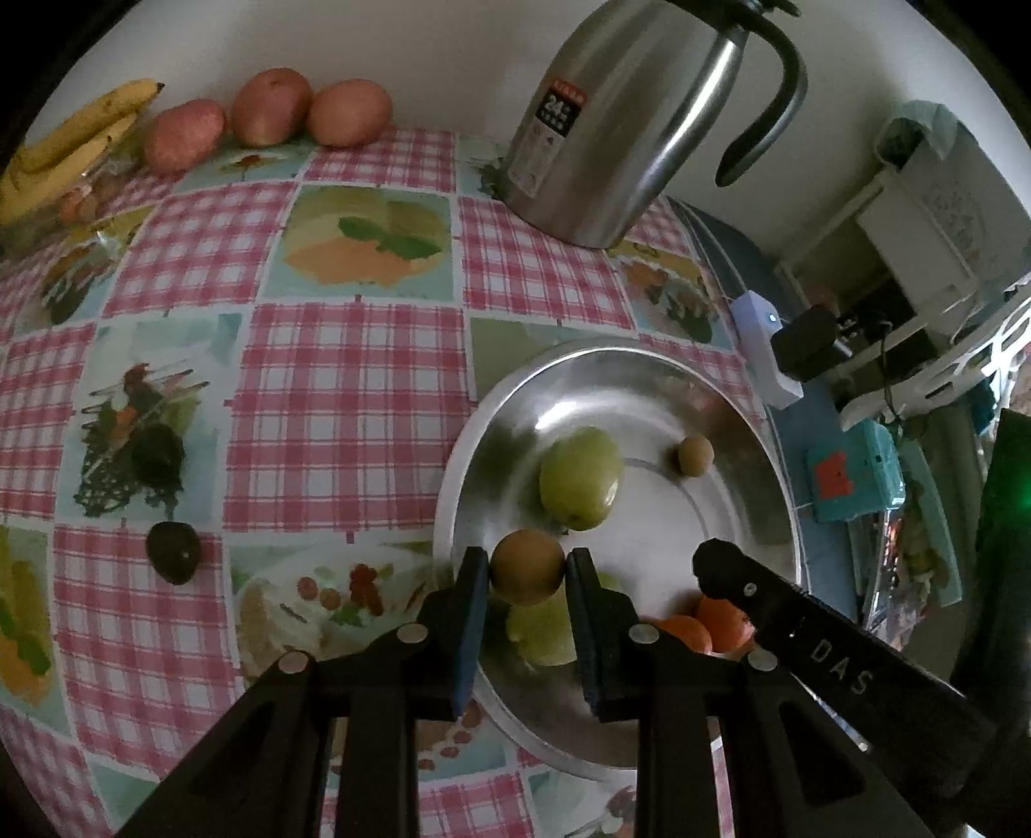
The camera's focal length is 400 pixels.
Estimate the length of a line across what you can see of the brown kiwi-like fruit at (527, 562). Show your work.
True size ≈ 2.5 cm
Edges: (527, 528), (527, 605)
Apparent size = 605 − 528 = 77 px
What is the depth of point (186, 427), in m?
0.140
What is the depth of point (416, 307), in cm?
20.6
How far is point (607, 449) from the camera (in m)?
0.178
